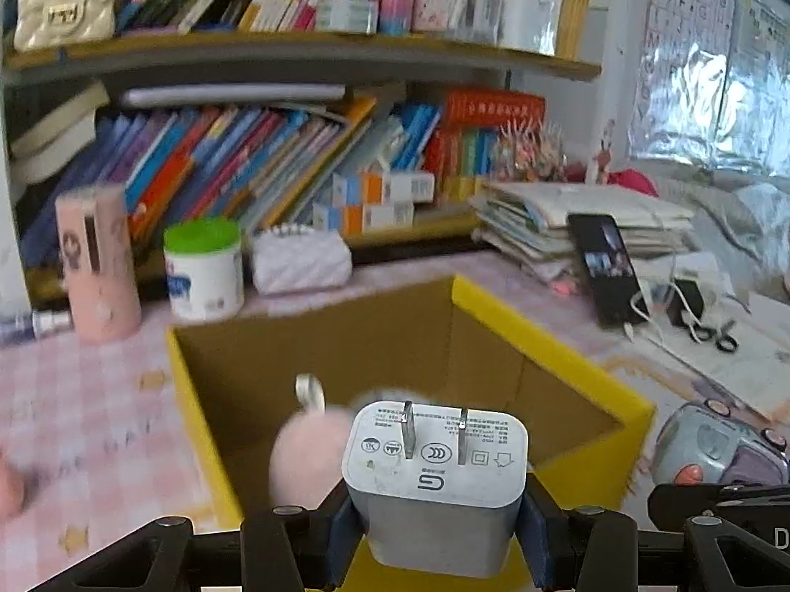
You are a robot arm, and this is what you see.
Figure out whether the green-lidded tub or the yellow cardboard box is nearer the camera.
The yellow cardboard box.
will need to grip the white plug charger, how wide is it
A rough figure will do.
4 cm.
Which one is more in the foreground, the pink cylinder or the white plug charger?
The white plug charger.
